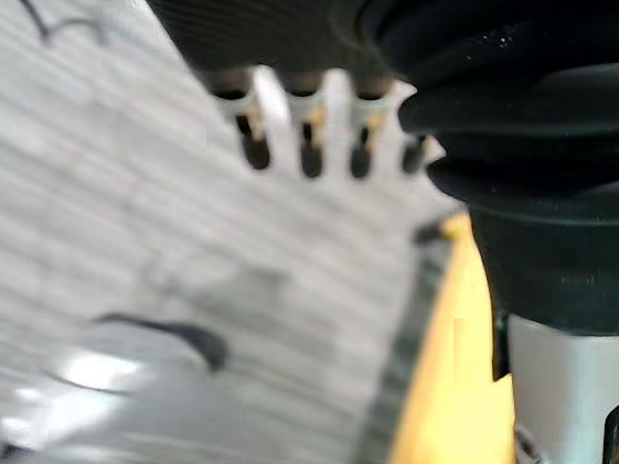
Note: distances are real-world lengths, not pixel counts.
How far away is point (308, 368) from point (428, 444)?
21.0cm

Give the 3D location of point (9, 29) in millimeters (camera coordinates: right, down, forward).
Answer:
(-439, -297, 501)

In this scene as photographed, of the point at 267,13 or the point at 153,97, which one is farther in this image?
the point at 153,97

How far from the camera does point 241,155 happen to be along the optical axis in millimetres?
585

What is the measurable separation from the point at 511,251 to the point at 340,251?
1.792 feet

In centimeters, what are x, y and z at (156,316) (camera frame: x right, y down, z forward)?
(-21.6, 12.1, 47.5)

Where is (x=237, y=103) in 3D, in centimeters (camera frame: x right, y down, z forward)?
(-2.7, -4.9, 12.9)

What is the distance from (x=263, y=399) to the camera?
499 millimetres

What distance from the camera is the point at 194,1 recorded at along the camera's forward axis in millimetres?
79

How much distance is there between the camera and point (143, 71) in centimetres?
56.0

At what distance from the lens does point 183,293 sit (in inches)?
19.55

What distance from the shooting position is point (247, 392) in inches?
19.45

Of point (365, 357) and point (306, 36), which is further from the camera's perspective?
point (365, 357)

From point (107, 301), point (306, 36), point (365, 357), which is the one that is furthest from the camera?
point (365, 357)

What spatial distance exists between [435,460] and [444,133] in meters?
0.442

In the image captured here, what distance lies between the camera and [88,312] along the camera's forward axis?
17.70 inches

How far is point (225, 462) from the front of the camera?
200 millimetres

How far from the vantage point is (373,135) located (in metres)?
0.148

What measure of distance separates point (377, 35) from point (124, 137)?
55.6cm

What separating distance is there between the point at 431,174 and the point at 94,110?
23.29 inches

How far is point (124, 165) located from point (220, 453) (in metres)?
0.446

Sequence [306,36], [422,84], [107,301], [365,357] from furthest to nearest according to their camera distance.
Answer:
[365,357], [107,301], [306,36], [422,84]

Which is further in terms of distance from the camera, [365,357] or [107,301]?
[365,357]
